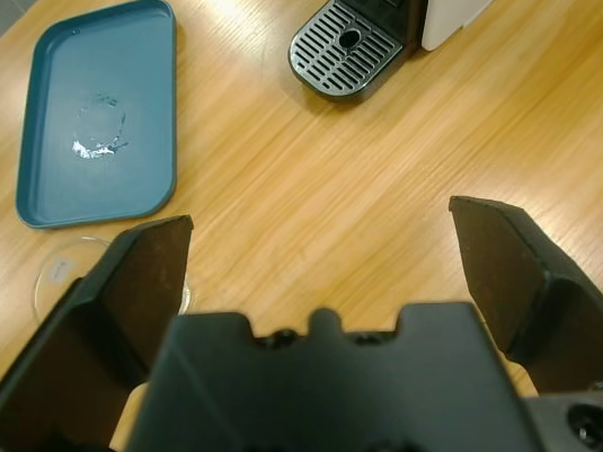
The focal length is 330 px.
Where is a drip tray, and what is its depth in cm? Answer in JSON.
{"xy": [339, 53], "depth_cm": 28.6}
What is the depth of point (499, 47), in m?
0.29
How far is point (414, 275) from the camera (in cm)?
26.7
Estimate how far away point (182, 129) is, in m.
0.33
